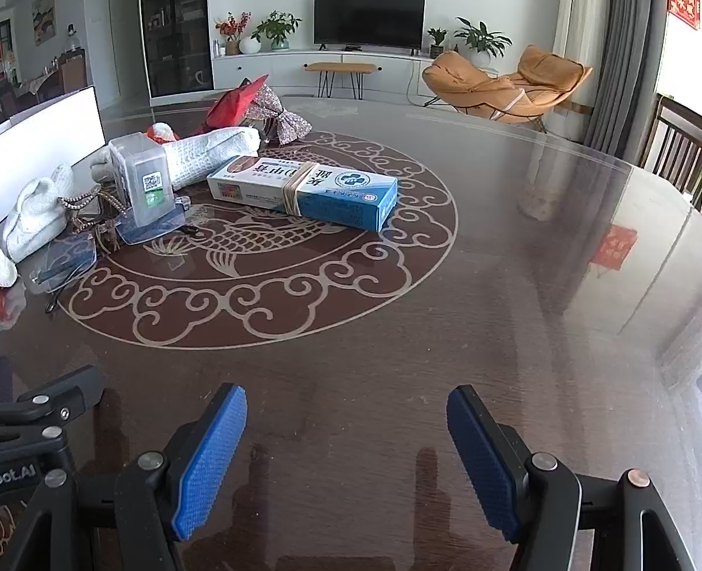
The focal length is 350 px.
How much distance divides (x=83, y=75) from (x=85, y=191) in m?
4.359

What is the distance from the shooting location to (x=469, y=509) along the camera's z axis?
108mm

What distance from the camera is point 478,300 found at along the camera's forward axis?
0.625 feet

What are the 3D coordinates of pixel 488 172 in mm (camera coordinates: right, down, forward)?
(142, -118, 332)

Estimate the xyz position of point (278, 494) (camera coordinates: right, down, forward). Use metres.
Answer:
(-0.026, 0.076, 0.111)

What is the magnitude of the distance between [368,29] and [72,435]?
3.050 meters

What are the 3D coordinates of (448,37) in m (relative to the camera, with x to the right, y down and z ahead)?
(0.775, -1.958, 2.202)

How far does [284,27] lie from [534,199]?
3.013 m

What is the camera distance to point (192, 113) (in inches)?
19.71

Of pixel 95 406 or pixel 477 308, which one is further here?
pixel 477 308

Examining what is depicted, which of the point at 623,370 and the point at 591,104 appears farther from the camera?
the point at 591,104

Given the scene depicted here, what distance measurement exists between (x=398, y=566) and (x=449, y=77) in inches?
79.84

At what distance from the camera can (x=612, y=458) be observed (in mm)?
117

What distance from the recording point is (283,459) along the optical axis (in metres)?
0.122

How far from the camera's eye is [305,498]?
0.111 meters

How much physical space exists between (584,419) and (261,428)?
0.487 feet

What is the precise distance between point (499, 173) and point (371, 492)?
32.4cm

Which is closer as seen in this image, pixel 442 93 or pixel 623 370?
pixel 623 370

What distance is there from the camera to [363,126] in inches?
16.48

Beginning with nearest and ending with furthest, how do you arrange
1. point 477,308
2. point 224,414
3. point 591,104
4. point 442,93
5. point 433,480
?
1. point 224,414
2. point 433,480
3. point 477,308
4. point 442,93
5. point 591,104

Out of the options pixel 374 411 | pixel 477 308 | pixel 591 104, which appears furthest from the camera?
pixel 591 104

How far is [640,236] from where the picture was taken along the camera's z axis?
270 mm

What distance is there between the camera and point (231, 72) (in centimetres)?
256.3
